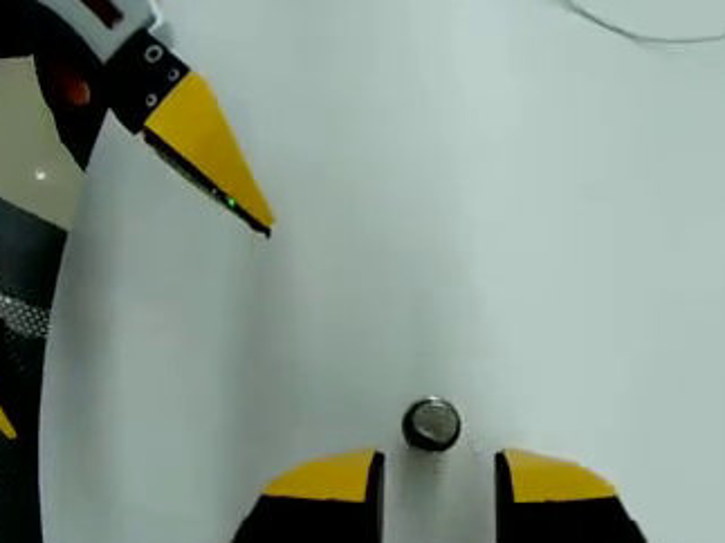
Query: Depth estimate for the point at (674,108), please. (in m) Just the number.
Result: 0.198
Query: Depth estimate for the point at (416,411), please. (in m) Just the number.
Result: 0.115
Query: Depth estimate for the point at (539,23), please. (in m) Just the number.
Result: 0.226
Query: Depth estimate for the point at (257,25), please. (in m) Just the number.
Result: 0.249
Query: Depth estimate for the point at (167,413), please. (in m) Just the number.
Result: 0.181
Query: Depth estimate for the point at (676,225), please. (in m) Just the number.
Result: 0.179
